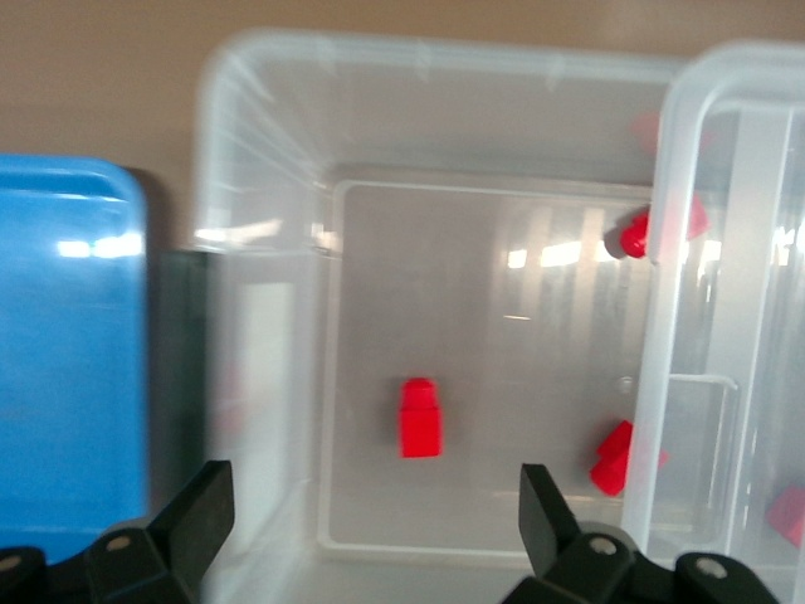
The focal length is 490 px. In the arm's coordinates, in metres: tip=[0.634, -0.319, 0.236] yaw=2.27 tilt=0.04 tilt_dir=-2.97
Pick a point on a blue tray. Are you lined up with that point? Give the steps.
Blue tray: pixel (73, 446)
Spot straight below the gripper: (388, 368)
Error right in the picture ≈ -0.268 m
Error up in the picture ≈ -0.061 m
Picture right, in the arm's axes = (cos(yaw), sin(yaw)) = (cos(2.27), sin(2.27)) = (-0.644, 0.765)
Picture up, in the arm's axes = (-sin(yaw), cos(yaw)) = (-0.765, -0.644)
Move = error right × picture right + error up × picture up = -0.268 × (-0.644, 0.765) + (-0.061) × (-0.765, -0.644) = (0.219, -0.166) m
Target = tip + move = (0.634, -0.319) + (0.219, -0.166) = (0.853, -0.485) m
Length of the move = √(0.219² + (-0.166)²) = 0.275 m
Lined up (within 0.02 m)? 0.275 ≥ 0.02, so no
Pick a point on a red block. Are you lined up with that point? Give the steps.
Red block: pixel (420, 414)
Spot straight below the gripper: (388, 368)
Error right in the picture ≈ 0.025 m
Error up in the picture ≈ -0.030 m
Picture right, in the arm's axes = (cos(yaw), sin(yaw)) = (cos(2.27), sin(2.27)) = (-0.644, 0.765)
Picture up, in the arm's axes = (-sin(yaw), cos(yaw)) = (-0.765, -0.644)
Move = error right × picture right + error up × picture up = 0.025 × (-0.644, 0.765) + (-0.030) × (-0.765, -0.644) = (0.007, 0.038) m
Target = tip + move = (0.634, -0.319) + (0.007, 0.038) = (0.641, -0.281) m
Length of the move = √(0.007² + 0.038²) = 0.039 m
Lined up (within 0.02 m)? 0.039 ≥ 0.02, so no
